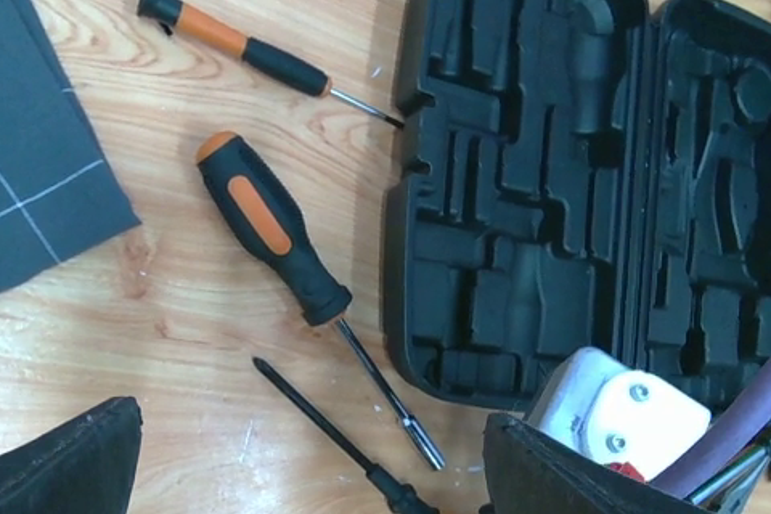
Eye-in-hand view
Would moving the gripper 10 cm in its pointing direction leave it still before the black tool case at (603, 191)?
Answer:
yep
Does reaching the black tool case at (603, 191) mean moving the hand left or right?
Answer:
right
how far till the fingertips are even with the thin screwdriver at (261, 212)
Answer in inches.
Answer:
5.4 in
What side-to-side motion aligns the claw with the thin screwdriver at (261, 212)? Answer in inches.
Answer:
1.0 in left
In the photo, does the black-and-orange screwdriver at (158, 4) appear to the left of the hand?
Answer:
yep
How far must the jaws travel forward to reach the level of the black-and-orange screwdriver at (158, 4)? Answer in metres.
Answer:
0.200 m
